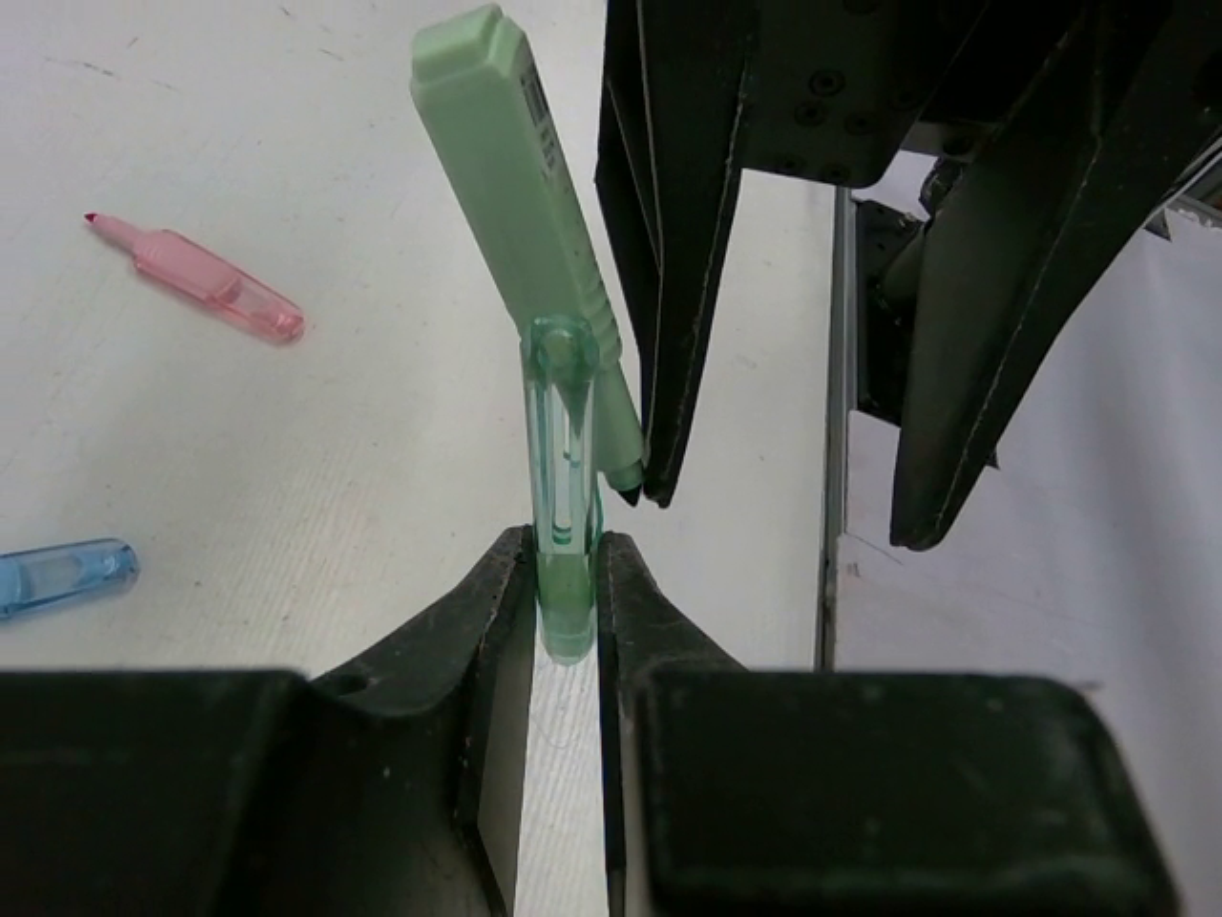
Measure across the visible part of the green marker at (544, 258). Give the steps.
True size ≈ 1.4 cm
Edges: (492, 275), (589, 244)
Size in the image = √((589 - 492)² + (275 - 244)²) = 102 px
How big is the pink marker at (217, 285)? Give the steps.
True size ≈ 11.8 cm
Edges: (91, 214), (302, 333)
Size in the image = √((302 - 91)² + (333 - 214)²) = 242 px
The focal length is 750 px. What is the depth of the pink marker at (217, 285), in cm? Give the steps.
Distance = focal length · true size / size in the image = 750 · 11.8 / 242 = 36.6 cm
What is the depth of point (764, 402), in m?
0.463
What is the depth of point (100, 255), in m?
0.368
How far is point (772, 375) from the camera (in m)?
0.474
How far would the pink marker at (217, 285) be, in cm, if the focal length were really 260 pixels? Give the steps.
Distance = focal length · true size / size in the image = 260 · 11.8 / 242 = 12.7 cm
